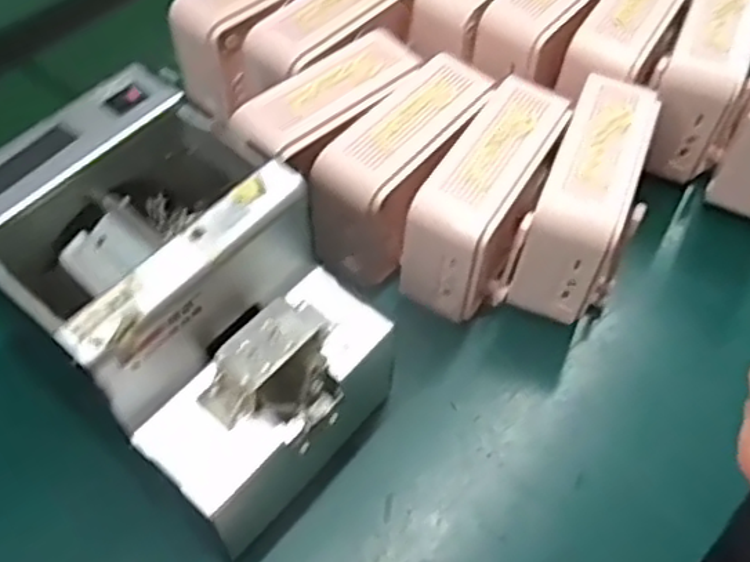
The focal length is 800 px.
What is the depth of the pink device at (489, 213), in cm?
47.7
